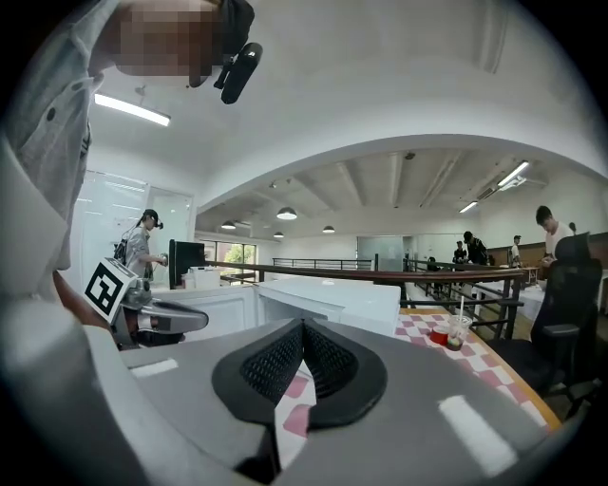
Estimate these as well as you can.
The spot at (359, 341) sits 2.7 in from the camera.
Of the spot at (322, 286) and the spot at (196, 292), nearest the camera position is the spot at (196, 292).
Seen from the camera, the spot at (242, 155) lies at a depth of 78.8 in.
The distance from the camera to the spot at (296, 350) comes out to 3.6 in.
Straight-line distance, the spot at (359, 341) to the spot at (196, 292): 17.8 in.
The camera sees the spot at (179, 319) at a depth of 6.5 in.
